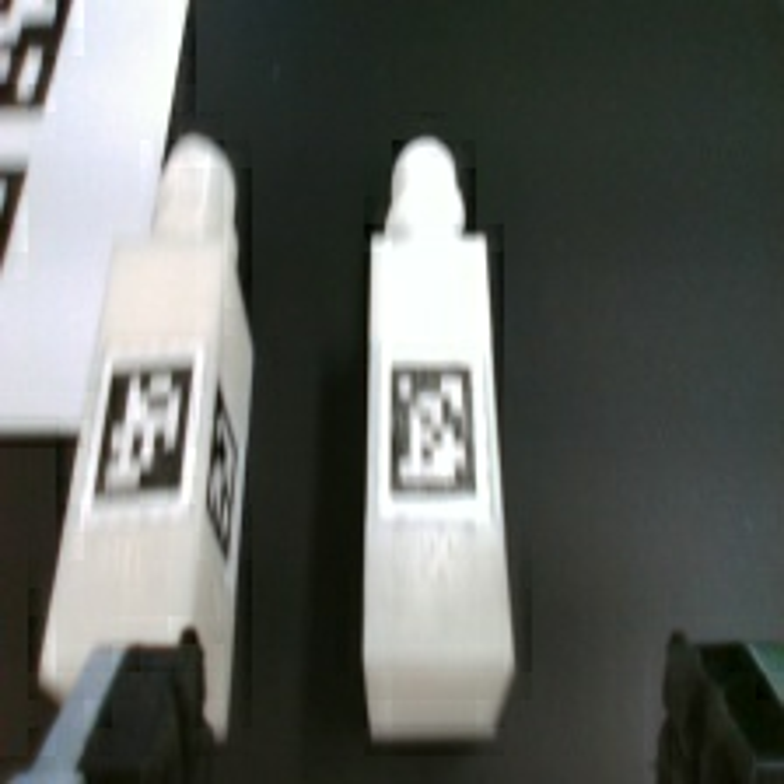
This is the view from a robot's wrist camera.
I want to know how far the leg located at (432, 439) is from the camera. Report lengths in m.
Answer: 0.124 meters
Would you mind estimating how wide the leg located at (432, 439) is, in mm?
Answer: 28 millimeters
